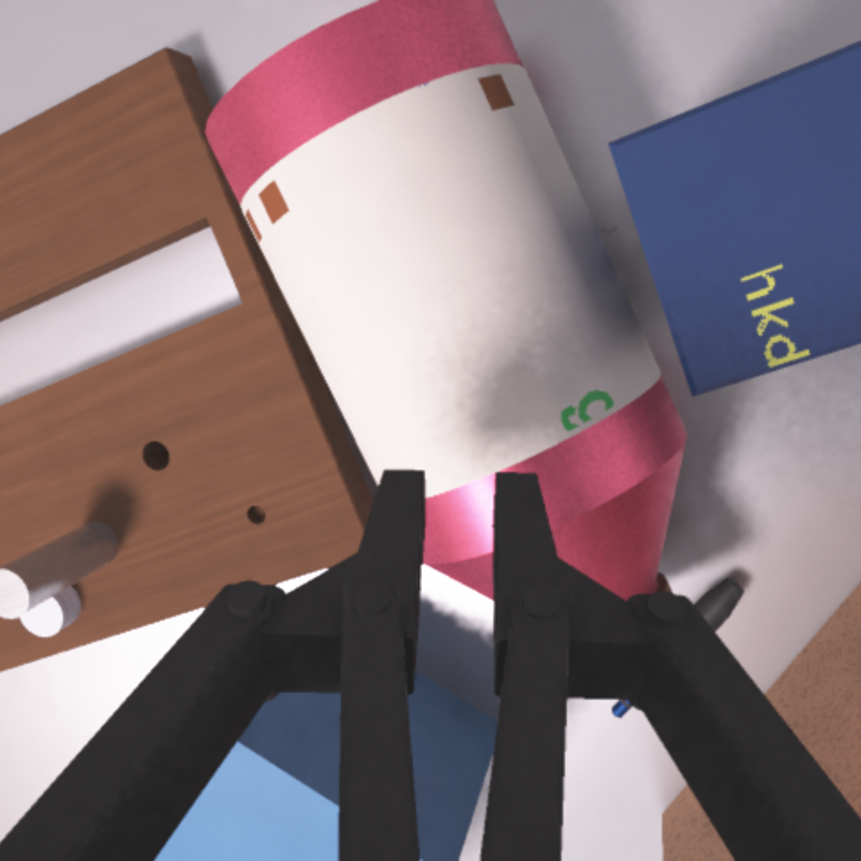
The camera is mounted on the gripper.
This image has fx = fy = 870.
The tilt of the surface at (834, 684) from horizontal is 90 deg.
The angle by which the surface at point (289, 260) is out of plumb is 50 deg.
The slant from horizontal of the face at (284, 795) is 0 deg.
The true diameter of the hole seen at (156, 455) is 0.8 cm.
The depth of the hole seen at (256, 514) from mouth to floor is 0.4 cm.
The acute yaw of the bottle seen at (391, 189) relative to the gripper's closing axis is 62 deg.
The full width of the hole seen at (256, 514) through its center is 0.5 cm.
